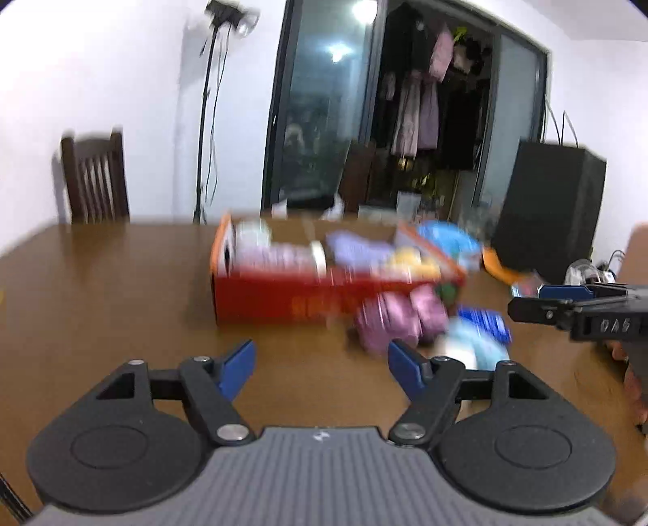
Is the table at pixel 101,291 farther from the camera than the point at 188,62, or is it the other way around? The point at 188,62
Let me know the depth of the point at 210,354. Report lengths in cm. 28.6 centimeters
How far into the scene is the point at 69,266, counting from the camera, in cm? 38.6 centimeters
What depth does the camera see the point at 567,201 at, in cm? 44.5 centimeters
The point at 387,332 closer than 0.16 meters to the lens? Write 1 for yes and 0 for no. 0
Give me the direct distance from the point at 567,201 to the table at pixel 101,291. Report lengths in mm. 823 millimeters
